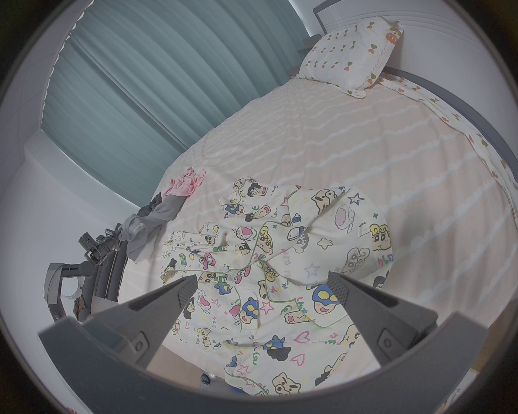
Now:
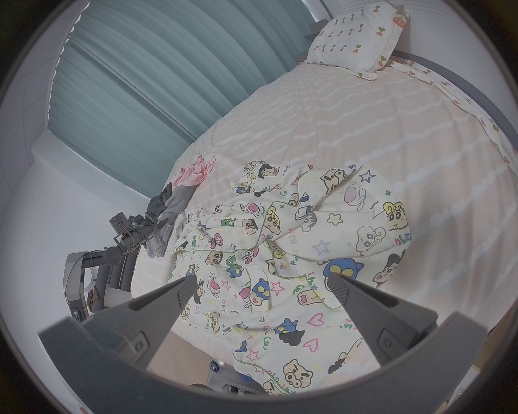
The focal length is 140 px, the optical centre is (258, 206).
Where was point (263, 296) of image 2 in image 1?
[252, 315]
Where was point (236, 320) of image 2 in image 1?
[226, 336]
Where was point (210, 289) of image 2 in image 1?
[200, 305]
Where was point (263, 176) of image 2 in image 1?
[252, 195]
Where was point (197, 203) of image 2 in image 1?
[186, 217]
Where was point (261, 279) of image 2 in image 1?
[250, 298]
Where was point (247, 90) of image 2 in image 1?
[239, 101]
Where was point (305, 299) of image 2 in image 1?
[292, 318]
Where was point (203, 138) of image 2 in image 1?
[194, 149]
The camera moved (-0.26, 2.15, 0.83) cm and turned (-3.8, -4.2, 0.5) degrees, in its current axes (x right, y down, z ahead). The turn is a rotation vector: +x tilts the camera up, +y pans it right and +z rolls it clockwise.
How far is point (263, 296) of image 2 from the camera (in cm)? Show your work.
In image 1: (252, 315)
Lens distortion: too large to triangulate
Estimated depth ≈ 20.9 cm
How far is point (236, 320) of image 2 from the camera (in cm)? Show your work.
In image 1: (226, 336)
Lens distortion: too large to triangulate
Estimated depth ≈ 20.7 cm
